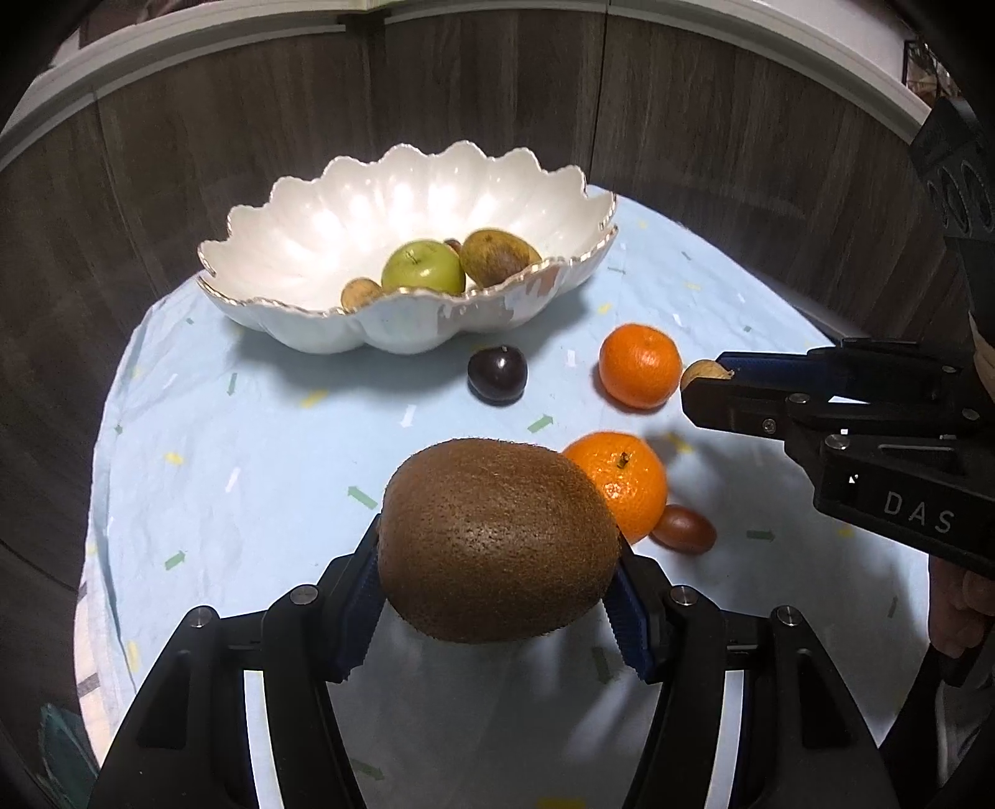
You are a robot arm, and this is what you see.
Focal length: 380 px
| the dark fruit near <495, 372> physical width | 2.9 cm |
| the dark fruit near <495, 372>/the brown kiwi near <499, 540> farther from lens | The dark fruit |
| camera-nearest of the green apple and the white scalloped bowl | The green apple |
| estimated 3D distance, the green apple near <426, 262> to the dark fruit near <495, 372> | 7.1 cm |
